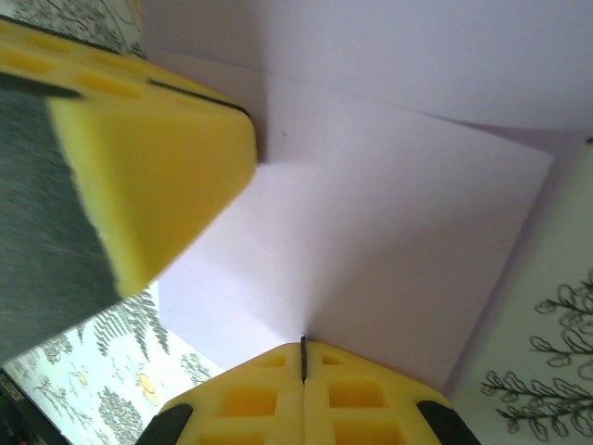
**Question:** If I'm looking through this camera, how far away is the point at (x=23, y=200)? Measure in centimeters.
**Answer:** 5.0 centimeters.

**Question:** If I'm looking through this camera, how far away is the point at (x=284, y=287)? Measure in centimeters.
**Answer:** 9.5 centimeters.

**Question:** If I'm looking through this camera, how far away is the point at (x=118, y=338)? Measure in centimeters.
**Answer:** 16.7 centimeters.

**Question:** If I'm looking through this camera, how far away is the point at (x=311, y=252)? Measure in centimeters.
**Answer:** 8.6 centimeters.

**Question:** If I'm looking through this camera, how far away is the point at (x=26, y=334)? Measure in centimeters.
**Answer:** 6.1 centimeters.

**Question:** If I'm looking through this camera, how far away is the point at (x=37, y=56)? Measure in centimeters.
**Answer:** 6.0 centimeters.

